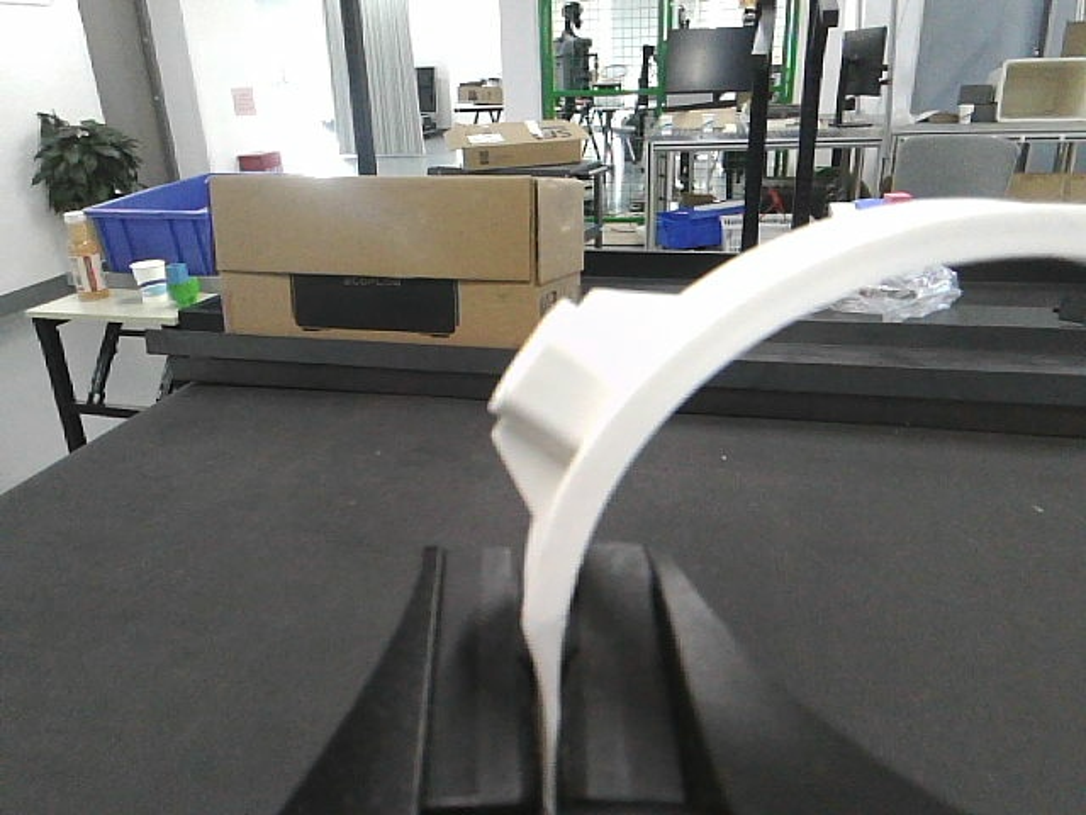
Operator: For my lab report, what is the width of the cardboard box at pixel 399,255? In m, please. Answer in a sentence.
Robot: Width-wise, the cardboard box at pixel 399,255 comes in at 0.208 metres.
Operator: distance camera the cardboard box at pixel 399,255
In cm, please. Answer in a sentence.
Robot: The cardboard box at pixel 399,255 lies at roughly 107.1 centimetres from the camera.
